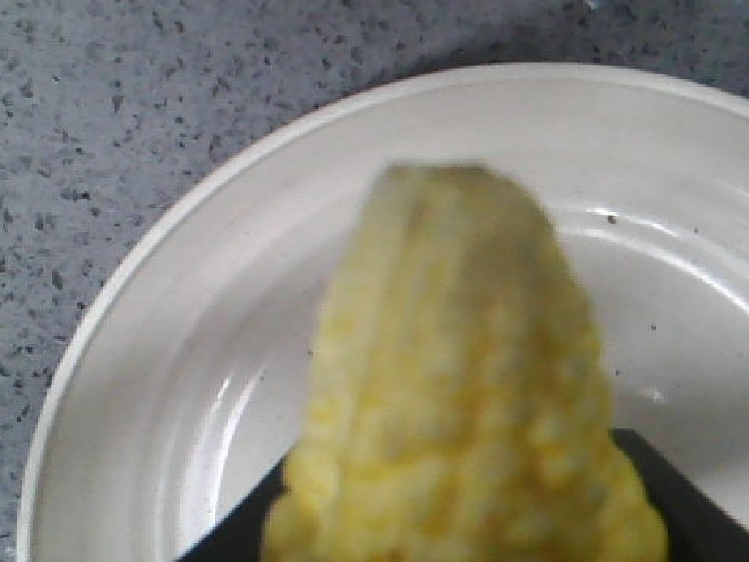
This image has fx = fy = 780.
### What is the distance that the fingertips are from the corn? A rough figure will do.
Around 2 inches.

